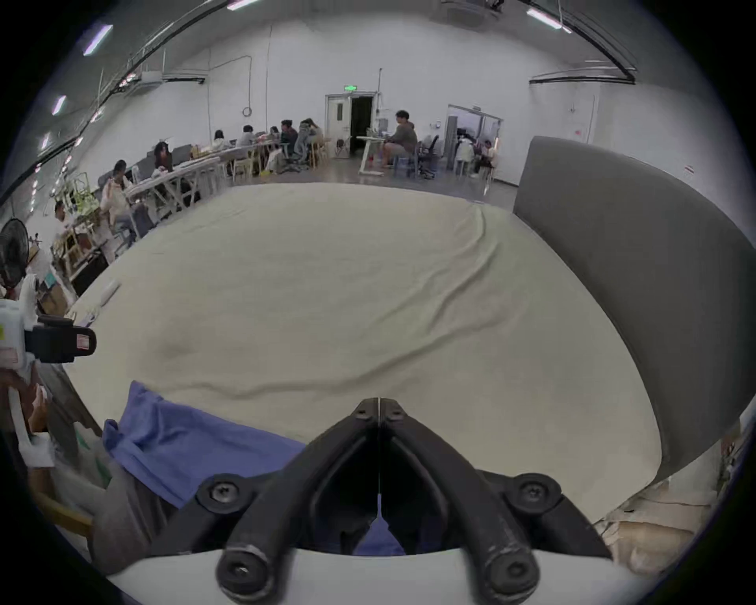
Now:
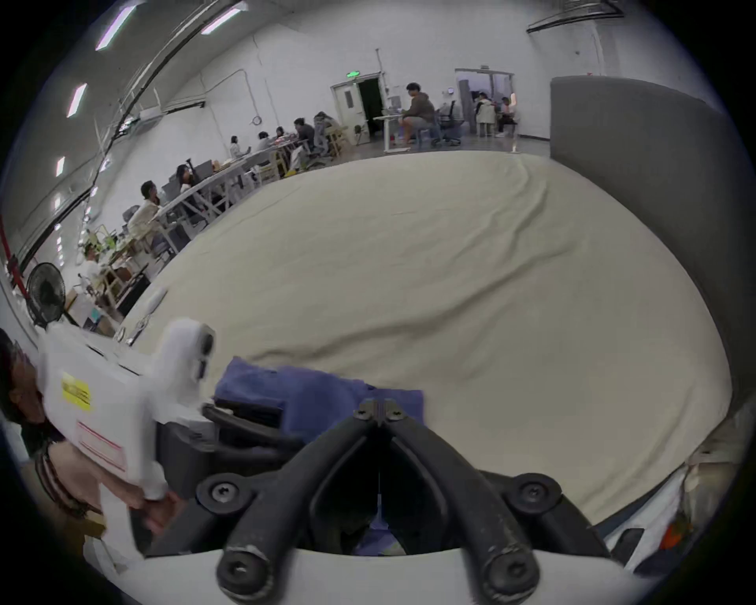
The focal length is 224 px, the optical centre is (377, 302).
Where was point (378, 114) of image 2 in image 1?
[363, 133]
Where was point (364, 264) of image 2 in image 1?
[297, 311]
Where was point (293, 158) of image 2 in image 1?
[271, 159]
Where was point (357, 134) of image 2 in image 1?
[338, 147]
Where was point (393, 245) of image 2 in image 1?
[328, 296]
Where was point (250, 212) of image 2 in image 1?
[210, 217]
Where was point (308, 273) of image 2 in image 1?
[246, 309]
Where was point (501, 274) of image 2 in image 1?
[419, 344]
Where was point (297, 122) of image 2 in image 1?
[284, 123]
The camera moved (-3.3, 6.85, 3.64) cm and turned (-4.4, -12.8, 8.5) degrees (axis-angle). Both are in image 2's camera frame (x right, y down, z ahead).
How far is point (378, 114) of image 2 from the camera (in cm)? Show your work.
Match in image 1: (363, 133)
Lens distortion: too large to triangulate
Depth ~ 494.8 cm
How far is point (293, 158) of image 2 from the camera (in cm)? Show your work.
Match in image 1: (271, 159)
Lens distortion: too large to triangulate
Depth ~ 383.0 cm
